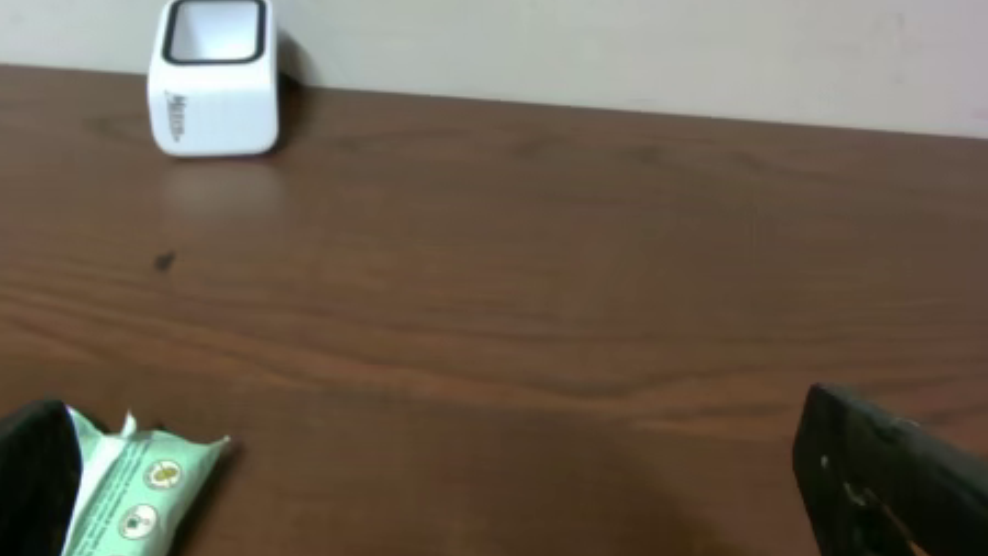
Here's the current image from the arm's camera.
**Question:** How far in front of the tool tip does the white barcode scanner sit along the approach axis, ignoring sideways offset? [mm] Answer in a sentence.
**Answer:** In the gripper's forward direction, the gap from the tips to the white barcode scanner measures 403 millimetres.

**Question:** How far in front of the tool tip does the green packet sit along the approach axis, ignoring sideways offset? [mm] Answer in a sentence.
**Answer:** In the gripper's forward direction, the gap from the tips to the green packet measures 117 millimetres.

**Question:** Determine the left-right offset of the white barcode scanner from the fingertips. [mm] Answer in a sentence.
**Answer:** The sideways correction needed to align the end effector with the white barcode scanner is 146 millimetres left.

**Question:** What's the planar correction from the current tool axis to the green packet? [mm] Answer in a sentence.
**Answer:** To line the gripper up with the green packet, it should move 100 millimetres left and 125 millimetres down.

